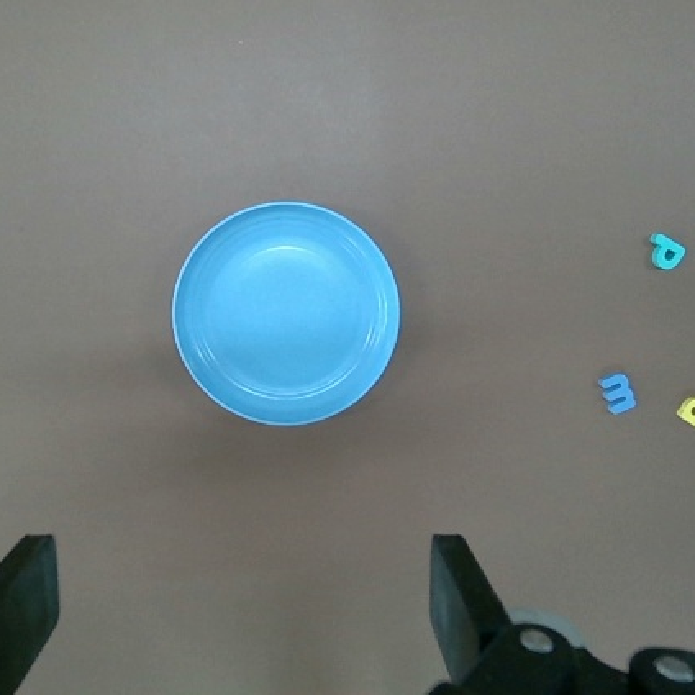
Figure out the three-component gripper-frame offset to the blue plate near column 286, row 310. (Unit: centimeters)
1.0 cm to the right / 2.5 cm up / 41.0 cm forward
